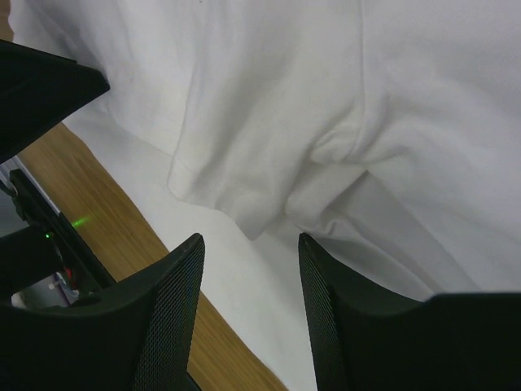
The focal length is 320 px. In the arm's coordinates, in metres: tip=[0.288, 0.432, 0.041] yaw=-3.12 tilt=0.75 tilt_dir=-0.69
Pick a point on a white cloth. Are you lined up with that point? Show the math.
White cloth: pixel (361, 121)
Spot straight below the gripper: (260, 231)
Error right in the image ≈ 0.044 m
Error up in the image ≈ 0.058 m
Image right, in the arm's axes = (cos(yaw), sin(yaw)) = (cos(-3.12), sin(-3.12)) = (-1.000, -0.022)
Image up, in the arm's axes = (-sin(yaw), cos(yaw)) = (0.022, -1.000)
Move = error right × image right + error up × image up = 0.044 × (-1.000, -0.022) + 0.058 × (0.022, -1.000) = (-0.043, -0.059) m
New position = tip + move = (0.288, 0.432) + (-0.043, -0.059) = (0.245, 0.373) m
Length of the move = √((-0.043)² + (-0.059)²) = 0.073 m
Lined up (within 0.02 m)? 0.073 ≥ 0.02, so no
